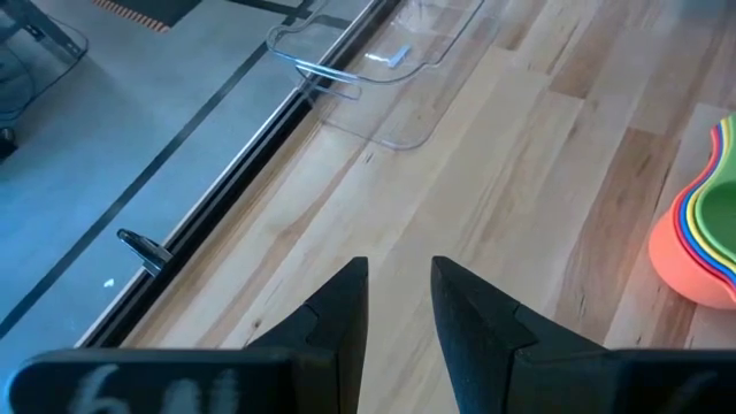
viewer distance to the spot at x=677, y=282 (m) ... 0.26
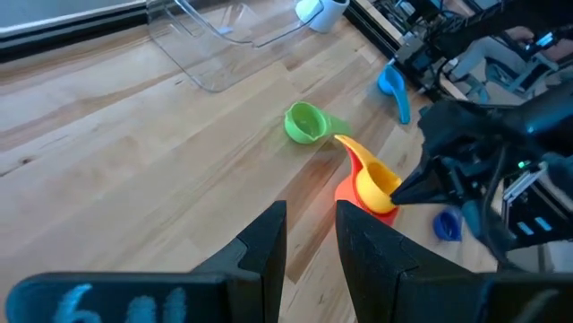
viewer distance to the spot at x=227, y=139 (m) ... 0.40
